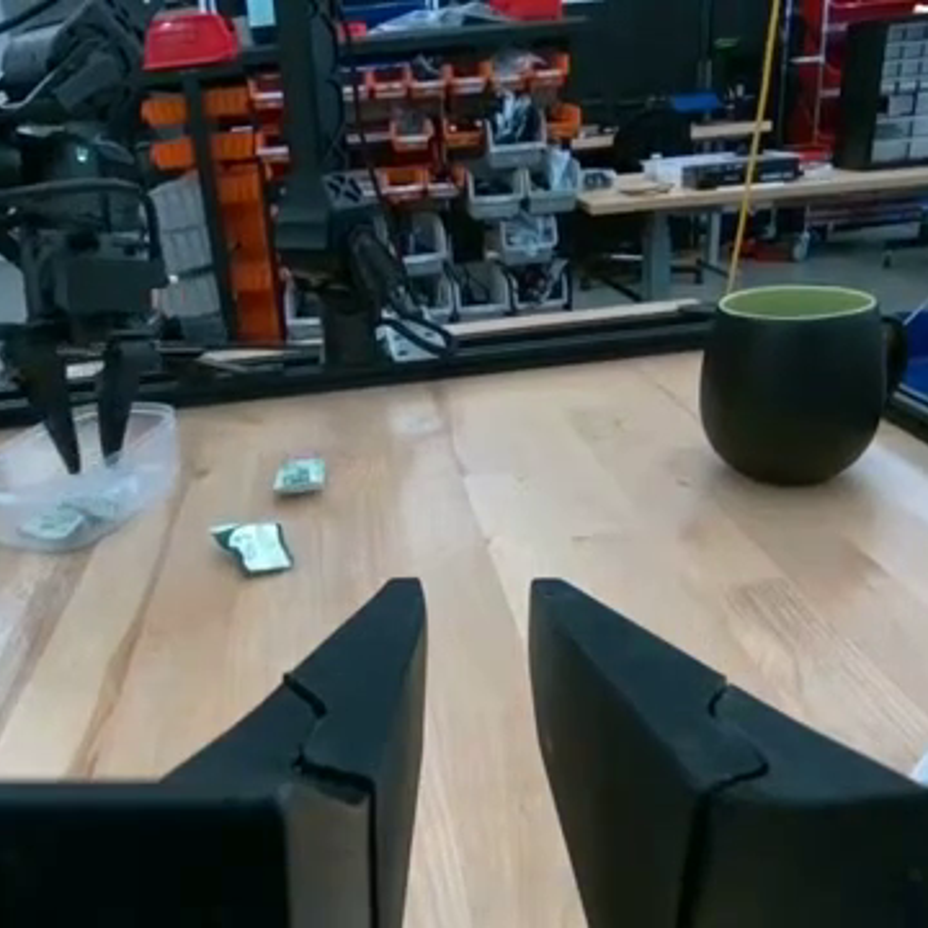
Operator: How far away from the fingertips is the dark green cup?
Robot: 41.8 cm
